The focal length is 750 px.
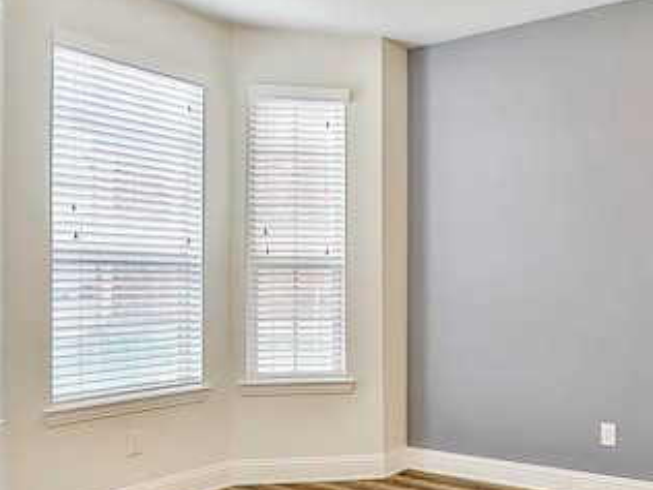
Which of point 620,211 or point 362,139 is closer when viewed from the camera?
point 620,211

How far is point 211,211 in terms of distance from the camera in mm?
4270

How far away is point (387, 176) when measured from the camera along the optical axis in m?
4.50

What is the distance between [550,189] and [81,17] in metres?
2.49

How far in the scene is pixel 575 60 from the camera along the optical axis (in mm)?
3979

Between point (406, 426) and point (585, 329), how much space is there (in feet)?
4.36

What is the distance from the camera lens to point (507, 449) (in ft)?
13.6

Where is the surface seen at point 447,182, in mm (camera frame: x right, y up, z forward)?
(734, 371, 4485)

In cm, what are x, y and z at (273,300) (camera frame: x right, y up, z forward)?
(-29, -33, 439)

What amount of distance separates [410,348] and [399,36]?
1871 millimetres

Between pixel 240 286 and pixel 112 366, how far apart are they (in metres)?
0.87

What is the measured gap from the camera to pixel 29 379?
11.4ft

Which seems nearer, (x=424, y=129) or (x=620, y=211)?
(x=620, y=211)

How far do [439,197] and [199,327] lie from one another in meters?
1.59

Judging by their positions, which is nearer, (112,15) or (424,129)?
(112,15)

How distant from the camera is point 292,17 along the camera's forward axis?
4257 millimetres

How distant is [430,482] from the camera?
13.8 ft

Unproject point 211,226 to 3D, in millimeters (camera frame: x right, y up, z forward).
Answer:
(-618, 95, 4264)

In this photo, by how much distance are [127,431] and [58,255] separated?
94 centimetres

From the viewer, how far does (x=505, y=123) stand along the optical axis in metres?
4.25

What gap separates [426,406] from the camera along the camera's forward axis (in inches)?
177
